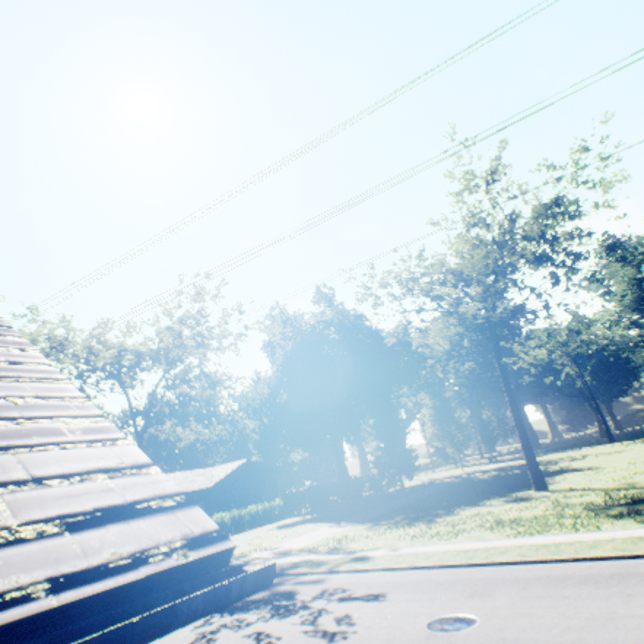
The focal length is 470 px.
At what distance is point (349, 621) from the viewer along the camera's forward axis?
12.5 meters

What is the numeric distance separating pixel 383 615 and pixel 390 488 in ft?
172

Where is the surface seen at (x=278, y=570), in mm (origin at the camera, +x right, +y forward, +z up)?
(-2036, 20555, -10869)

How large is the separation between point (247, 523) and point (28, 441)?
4731 centimetres

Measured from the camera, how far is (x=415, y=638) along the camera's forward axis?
10572 millimetres

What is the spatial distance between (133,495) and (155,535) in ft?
1.14

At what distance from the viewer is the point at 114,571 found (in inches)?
78.2

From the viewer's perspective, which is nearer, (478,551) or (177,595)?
(177,595)

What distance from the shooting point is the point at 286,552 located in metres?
25.7

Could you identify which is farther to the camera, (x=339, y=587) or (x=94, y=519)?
(x=339, y=587)

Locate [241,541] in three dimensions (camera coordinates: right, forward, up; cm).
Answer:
(-627, 3523, -1661)

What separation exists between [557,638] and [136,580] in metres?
10.3

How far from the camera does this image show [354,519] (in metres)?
35.5

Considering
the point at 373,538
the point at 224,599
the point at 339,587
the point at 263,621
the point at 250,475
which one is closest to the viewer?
the point at 224,599

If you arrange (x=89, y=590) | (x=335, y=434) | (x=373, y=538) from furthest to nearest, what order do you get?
(x=335, y=434)
(x=373, y=538)
(x=89, y=590)

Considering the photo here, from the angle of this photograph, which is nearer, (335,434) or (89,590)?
(89,590)

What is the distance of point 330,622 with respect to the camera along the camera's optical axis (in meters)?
12.6

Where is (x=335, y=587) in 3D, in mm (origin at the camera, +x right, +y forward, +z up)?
(342, 16239, -9062)

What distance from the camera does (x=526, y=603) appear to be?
1160 centimetres

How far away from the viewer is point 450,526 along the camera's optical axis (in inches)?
960

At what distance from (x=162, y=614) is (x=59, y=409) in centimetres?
192

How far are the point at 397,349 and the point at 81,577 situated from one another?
191ft

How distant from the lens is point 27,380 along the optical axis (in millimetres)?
3458
